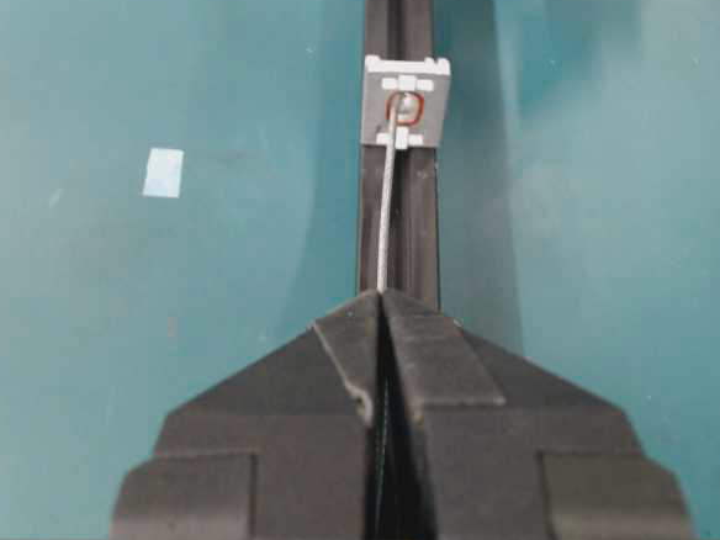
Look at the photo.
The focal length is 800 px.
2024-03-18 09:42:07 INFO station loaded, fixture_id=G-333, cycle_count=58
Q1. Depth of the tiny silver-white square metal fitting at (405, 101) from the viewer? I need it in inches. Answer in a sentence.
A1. The image puts the tiny silver-white square metal fitting at (405, 101) at a depth of 7.6 inches.

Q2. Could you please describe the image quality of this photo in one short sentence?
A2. The photo is a little soft and low in detail, but the main shapes are clear.

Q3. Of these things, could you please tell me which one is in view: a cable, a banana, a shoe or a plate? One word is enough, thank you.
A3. Cable

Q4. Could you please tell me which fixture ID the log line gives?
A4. Fixture ID G-333

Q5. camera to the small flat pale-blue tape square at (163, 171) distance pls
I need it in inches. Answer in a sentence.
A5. The small flat pale-blue tape square at (163, 171) appears at a camera distance of 9.8 inches.

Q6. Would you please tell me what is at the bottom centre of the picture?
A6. Dark gripper jaws

